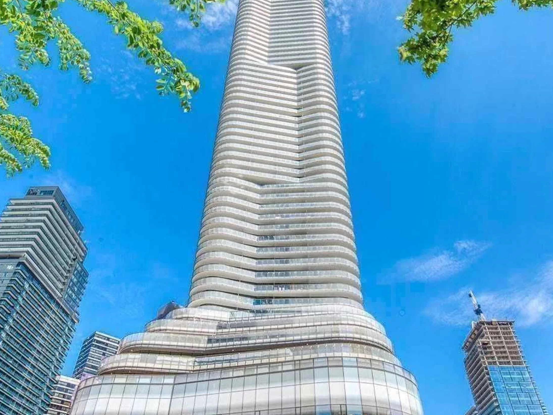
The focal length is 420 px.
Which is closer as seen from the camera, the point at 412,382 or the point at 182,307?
the point at 412,382

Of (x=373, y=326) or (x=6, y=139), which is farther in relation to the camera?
(x=373, y=326)

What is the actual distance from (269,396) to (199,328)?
24.4 m

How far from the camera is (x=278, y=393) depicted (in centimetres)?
3848

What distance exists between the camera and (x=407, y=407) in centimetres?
3718

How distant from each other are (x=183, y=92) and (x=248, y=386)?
38113 millimetres

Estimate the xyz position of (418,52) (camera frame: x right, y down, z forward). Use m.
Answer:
(2.61, -2.85, 7.84)

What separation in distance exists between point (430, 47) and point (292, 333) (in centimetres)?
5444

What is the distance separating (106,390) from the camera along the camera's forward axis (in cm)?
4262

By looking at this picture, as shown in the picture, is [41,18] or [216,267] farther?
[216,267]

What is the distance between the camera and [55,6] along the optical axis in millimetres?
6788

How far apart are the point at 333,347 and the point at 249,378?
984 centimetres

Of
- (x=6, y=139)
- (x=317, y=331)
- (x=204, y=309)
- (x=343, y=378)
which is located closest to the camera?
(x=6, y=139)

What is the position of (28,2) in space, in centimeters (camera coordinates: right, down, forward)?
(-379, -311, 645)

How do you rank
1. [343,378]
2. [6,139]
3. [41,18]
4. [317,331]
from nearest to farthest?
[41,18] → [6,139] → [343,378] → [317,331]

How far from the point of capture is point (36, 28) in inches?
283

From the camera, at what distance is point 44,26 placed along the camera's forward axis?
7218 millimetres

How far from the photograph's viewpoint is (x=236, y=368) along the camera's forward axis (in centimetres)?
4204

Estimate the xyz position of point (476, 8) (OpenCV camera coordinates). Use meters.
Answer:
(3.59, -3.56, 7.65)

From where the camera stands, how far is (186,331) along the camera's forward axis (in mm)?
59473

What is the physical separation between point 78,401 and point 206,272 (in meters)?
36.9

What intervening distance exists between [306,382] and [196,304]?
39.1 m

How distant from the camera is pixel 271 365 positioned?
4097cm
